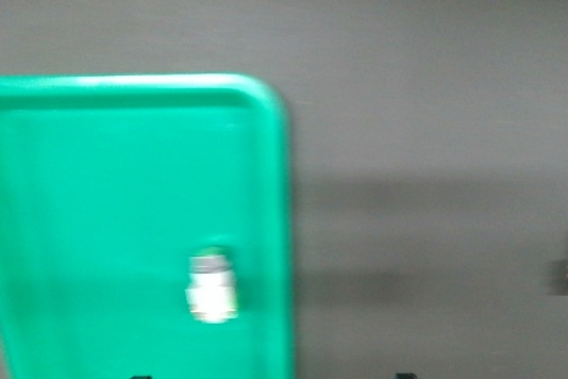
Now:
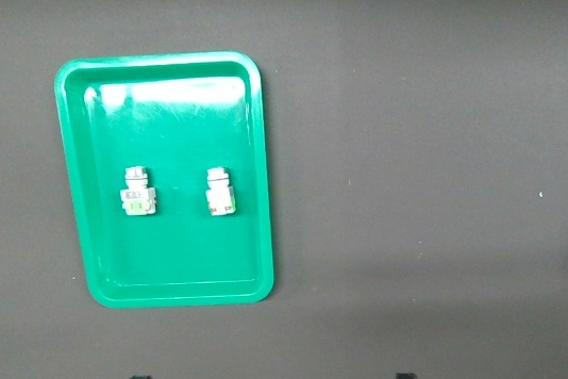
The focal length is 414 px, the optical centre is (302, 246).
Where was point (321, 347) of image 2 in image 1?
out of view
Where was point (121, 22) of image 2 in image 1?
[51, 14]
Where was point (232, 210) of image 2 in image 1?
[234, 310]
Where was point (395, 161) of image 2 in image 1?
[477, 241]
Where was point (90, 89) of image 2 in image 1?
[8, 122]
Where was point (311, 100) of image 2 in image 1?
[357, 149]
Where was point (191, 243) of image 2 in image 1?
[174, 344]
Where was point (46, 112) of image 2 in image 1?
out of view
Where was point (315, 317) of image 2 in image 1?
out of view
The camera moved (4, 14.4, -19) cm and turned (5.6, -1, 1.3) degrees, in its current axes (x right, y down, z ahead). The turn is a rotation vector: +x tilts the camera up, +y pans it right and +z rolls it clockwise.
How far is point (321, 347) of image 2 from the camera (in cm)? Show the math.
Same point in image 1: out of view, so can't triangulate
Depth by eye ~ 62.6 cm
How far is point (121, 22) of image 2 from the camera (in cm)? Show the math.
Same point in image 1: (51, 14)
Lens distortion: small
Corrected for the turn = (51, 14) rotated by (-5.6, 1, -1.3) degrees = (68, 72)
Parallax in x = 68 - 121 = -53 px
Pixels from centre = 68 - 302 = -234 px
Depth = (focal length * move right - pixels from centre * move ahead) / parallax = (414 * 4 - (-234) * (-19)) / (-53) = (1656 - 4446) / (-53) = -2790 / (-53) = 52.6 cm
